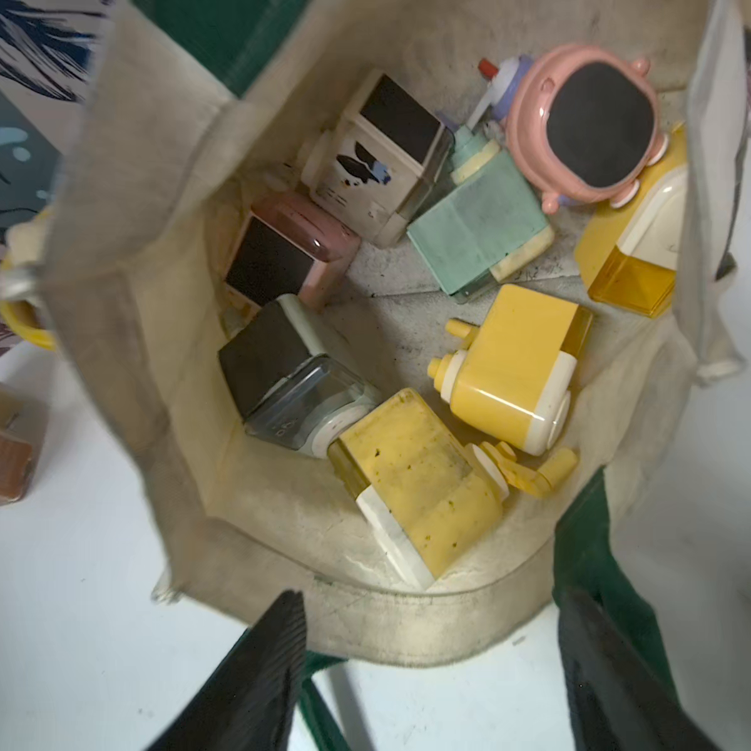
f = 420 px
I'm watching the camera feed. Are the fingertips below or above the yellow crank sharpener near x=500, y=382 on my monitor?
below

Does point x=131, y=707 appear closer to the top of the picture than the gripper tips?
no

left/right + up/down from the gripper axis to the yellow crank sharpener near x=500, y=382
0.038 m to the right, 0.026 m down

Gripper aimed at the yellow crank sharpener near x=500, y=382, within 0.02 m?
no

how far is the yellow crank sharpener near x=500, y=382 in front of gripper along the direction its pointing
0.153 m

